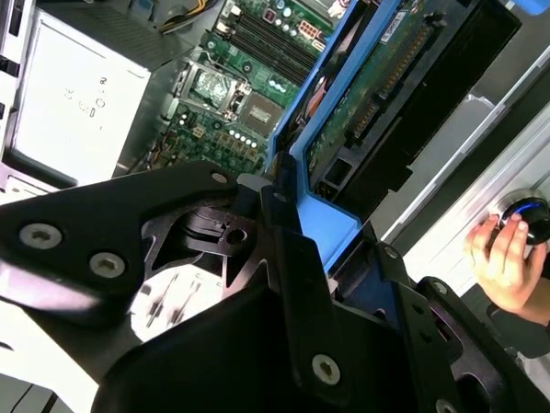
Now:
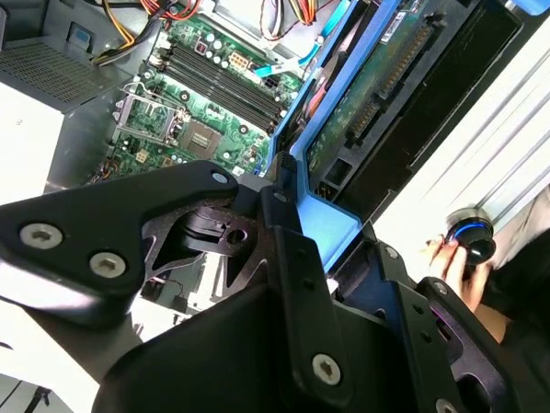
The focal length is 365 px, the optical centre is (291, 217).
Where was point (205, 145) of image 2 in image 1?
[264, 120]
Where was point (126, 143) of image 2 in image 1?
[184, 117]
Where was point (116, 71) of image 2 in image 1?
[178, 40]
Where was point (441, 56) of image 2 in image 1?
moved
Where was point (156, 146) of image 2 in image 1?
[214, 121]
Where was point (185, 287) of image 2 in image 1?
hidden
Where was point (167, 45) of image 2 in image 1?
[237, 11]
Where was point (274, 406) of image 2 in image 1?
on the gripper
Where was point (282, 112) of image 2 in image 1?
hidden
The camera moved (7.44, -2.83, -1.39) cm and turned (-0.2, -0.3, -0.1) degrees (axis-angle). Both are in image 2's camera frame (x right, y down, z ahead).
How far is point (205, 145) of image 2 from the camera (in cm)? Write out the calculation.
In image 1: (264, 120)
Lens distortion: small
Without the rotation = (264, 120) rotated by (0.2, 0.3, 0.1) degrees = (266, 119)
Shift in x = 266 - 205 = 61 px
Pixels from centre = 266 - 291 = -25 px
Depth = (focal length · move right - pixels from centre · move ahead) / shift = (365 · 7.44 - (-25) · (-1.39)) / 61 = (2715.6 - 34.75) / 61 = 2680.85 / 61 = 43.9 cm
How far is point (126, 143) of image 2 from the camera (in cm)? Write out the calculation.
In image 1: (184, 117)
Lens distortion: small
Without the rotation = (184, 117) rotated by (0.2, 0.3, 0.1) degrees = (186, 116)
Shift in x = 186 - 126 = 60 px
Pixels from centre = 186 - 291 = -105 px
Depth = (focal length · move right - pixels from centre · move ahead) / shift = (365 · 7.44 - (-105) · (-1.39)) / 60 = (2715.6 - 145.95) / 60 = 2569.65 / 60 = 42.8 cm
